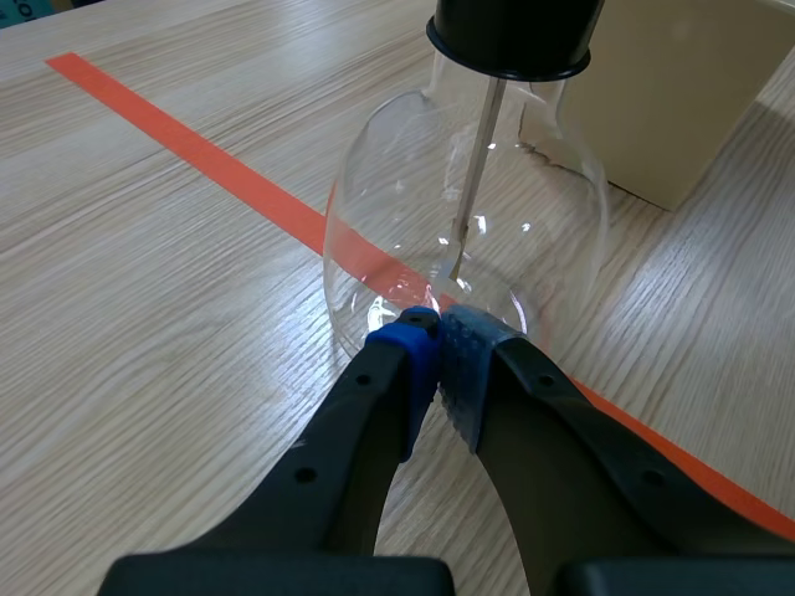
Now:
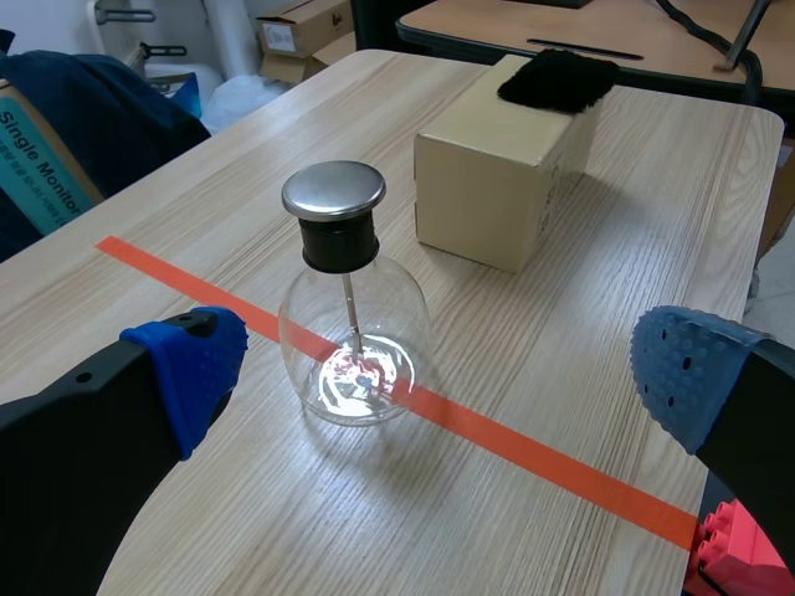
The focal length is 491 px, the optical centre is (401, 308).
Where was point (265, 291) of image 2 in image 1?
[288, 166]
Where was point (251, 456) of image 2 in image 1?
[236, 420]
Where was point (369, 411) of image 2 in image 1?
hidden
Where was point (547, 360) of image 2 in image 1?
[730, 346]
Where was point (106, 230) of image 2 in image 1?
[65, 45]
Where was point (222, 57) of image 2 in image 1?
out of view
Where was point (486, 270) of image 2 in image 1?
[624, 196]
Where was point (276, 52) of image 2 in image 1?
out of view
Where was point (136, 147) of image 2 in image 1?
out of view
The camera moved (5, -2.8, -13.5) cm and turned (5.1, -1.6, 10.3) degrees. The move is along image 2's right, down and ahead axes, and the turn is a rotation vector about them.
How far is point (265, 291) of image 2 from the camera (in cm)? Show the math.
In image 1: (288, 166)
Lens distortion: small
Corrected for the turn = (288, 166) rotated by (-5.1, 1.6, -10.3) degrees = (285, 233)
Disparity in y = 233 - 291 = -58 px
Pixels from centre = 233 - 308 = -75 px
Depth = (focal length · move down - pixels from centre · move ahead) / disparity = (491 · (-2.8) - (-75) · (-13.5)) / (-58) = (-1374.8 - 1012.5) / (-58) = -2387.3 / (-58) = 41.2 cm
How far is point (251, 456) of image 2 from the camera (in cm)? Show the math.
In image 1: (236, 420)
Lens distortion: small
Corrected for the turn = (236, 420) rotated by (-5.1, 1.6, -10.3) degrees = (274, 493)
Disparity in y = 493 - 456 = 37 px
Pixels from centre = 493 - 308 = 185 px
Depth = (focal length · move down - pixels from centre · move ahead) / disparity = (491 · (-2.8) - 185 · (-13.5)) / 37 = (-1374.8 - (-2497.5)) / 37 = 1122.7 / 37 = 30.3 cm
